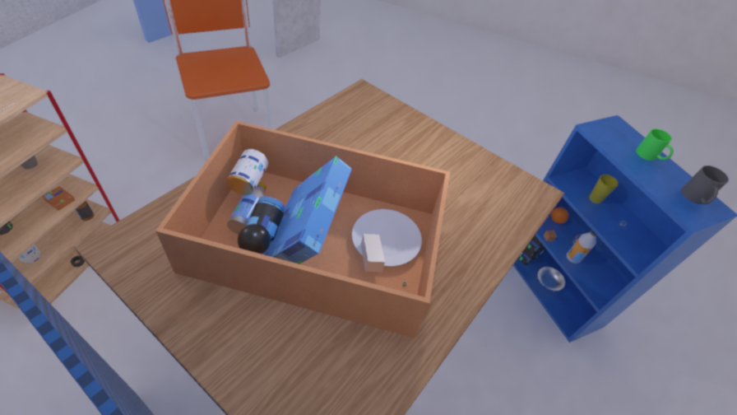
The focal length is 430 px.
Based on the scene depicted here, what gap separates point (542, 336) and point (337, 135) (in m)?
1.38

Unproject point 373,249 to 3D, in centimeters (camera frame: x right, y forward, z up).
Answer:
(1.1, 107.6, -10.5)

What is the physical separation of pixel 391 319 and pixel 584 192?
128.4cm

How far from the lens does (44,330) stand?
2.256ft

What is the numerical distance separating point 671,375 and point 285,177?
196.6 cm

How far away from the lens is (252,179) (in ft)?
3.64

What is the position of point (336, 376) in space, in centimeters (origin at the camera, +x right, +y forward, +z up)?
(-7.0, 92.2, -36.5)

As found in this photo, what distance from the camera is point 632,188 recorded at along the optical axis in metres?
1.76

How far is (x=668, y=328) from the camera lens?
2111 mm

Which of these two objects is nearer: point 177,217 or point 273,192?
point 177,217

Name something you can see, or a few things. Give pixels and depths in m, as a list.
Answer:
- box [309, 213]: 0.964 m
- ball [254, 239]: 0.944 m
- can [247, 172]: 1.108 m
- bottle [245, 209]: 1.113 m

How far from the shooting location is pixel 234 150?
118.3 cm

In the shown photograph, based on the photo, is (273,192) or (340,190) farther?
(273,192)

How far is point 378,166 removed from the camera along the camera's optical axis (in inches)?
45.75

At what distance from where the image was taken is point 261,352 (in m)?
0.94

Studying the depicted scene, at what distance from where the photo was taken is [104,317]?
184.8cm

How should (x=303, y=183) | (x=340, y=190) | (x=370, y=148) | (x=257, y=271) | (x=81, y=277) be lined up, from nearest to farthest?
1. (x=257, y=271)
2. (x=340, y=190)
3. (x=303, y=183)
4. (x=370, y=148)
5. (x=81, y=277)

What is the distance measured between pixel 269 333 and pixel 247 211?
0.33 m
